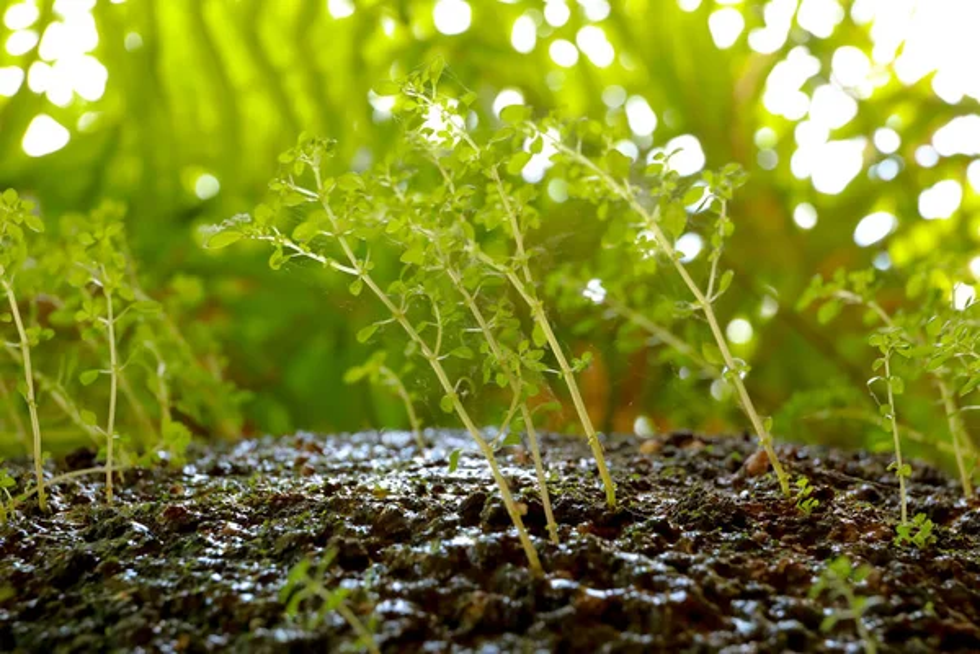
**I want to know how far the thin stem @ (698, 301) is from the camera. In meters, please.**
0.239 m

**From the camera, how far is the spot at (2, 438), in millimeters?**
329 mm

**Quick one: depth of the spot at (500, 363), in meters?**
0.221 m

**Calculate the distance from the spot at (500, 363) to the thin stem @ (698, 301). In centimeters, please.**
4.2 cm

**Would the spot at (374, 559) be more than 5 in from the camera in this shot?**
Yes

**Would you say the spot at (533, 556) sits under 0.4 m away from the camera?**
Yes

